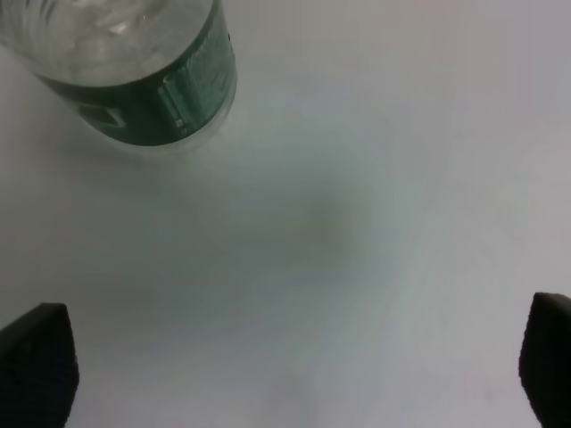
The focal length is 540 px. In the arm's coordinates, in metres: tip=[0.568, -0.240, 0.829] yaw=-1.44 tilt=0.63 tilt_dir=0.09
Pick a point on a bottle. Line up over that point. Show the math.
Bottle: at (144, 67)
Spot straight below the gripper: (293, 353)
Error right in the picture ≈ -0.036 m
Error up in the picture ≈ 0.065 m
Picture right, in the arm's axes = (cos(yaw), sin(yaw)) = (cos(-1.44), sin(-1.44)) = (0.130, -0.991)
Picture up, in the arm's axes = (-sin(yaw), cos(yaw)) = (0.991, 0.130)
Move = error right × picture right + error up × picture up = -0.036 × (0.130, -0.991) + 0.065 × (0.991, 0.130) = (0.060, 0.044) m
Goal = tip + move = (0.568, -0.240) + (0.060, 0.044) = (0.628, -0.196) m
Distance to move = √(0.060² + 0.044²) = 0.074 m
Lined up already (within 0.02 m)? 0.074 ≥ 0.02, so no
